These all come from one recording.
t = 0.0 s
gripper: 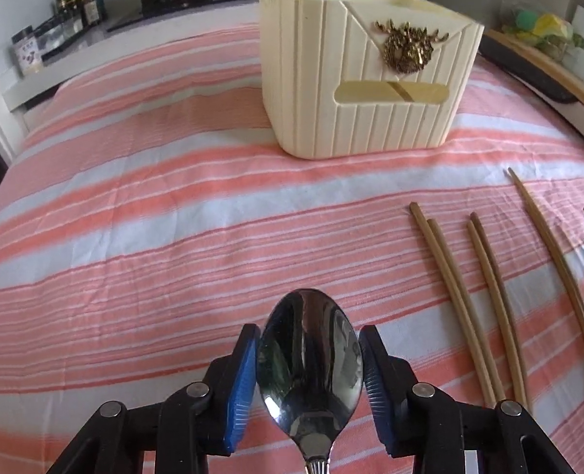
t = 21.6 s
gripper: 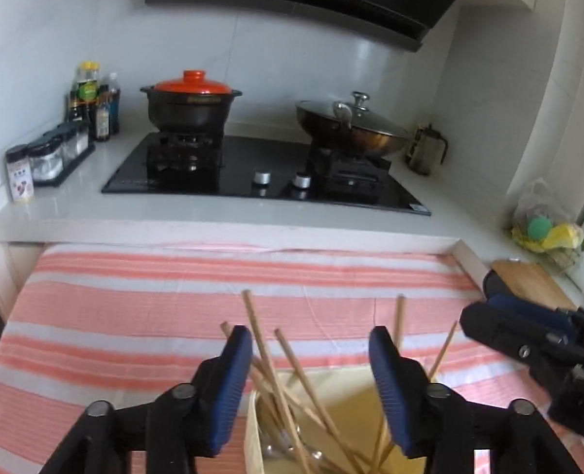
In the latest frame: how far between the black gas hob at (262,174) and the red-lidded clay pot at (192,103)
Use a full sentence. Going straight from the black gas hob at (262,174) to the red-lidded clay pot at (192,103) covers 229 mm.
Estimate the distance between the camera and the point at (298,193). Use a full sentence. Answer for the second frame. The point at (298,193) is at a depth of 637 mm.
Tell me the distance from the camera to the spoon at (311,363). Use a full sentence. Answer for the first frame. From the lens, the spoon at (311,363) is about 93 mm away.
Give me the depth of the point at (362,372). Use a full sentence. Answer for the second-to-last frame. Measured from the camera, the point at (362,372) is 98 mm away.
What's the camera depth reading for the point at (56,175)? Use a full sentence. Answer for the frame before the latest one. The distance from the camera to the point at (56,175) is 228 mm.
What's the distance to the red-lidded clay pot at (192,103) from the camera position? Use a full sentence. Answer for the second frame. The photo places the red-lidded clay pot at (192,103) at a depth of 588 mm.
